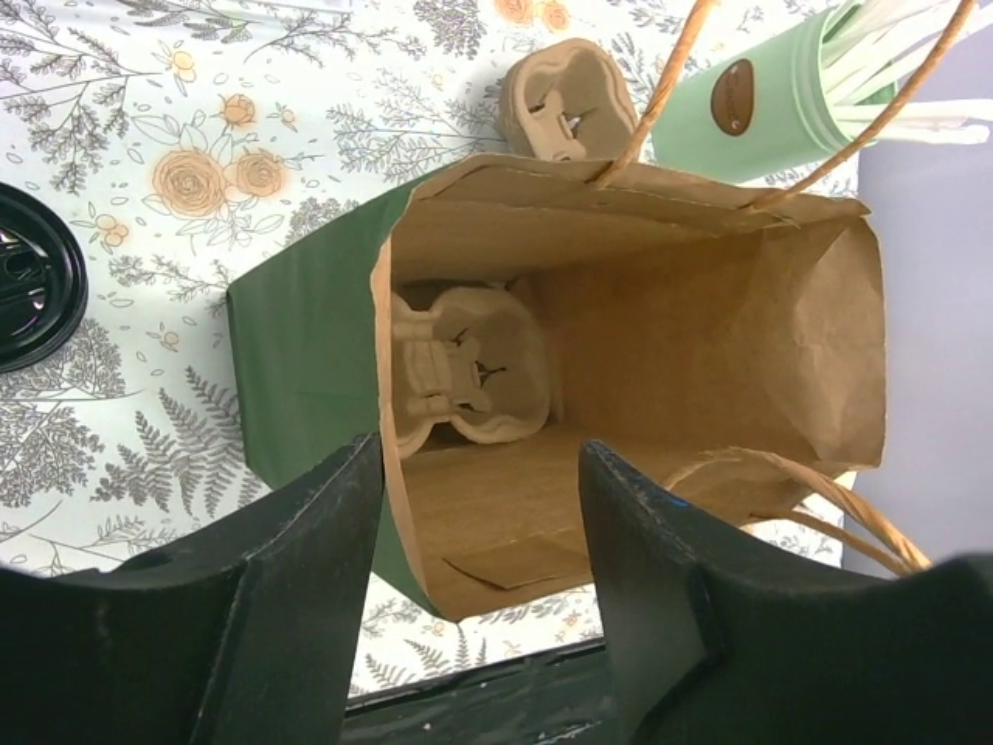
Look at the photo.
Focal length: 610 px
Q1. How far in front of the end effector tip, along its axis, is the black lid seen at <42, 272>?
Options: 14.6 cm | 58.9 cm | 7.2 cm | 29.3 cm
A1. 14.6 cm

Q2. Is the black lid seen at <42, 272> to the gripper's left or to its right?
Options: right | left
A2. left

Q3. Is the fingertip distance to the bag seen at <708, 322> shorter than 35 cm?
Options: Yes | No
A3. Yes

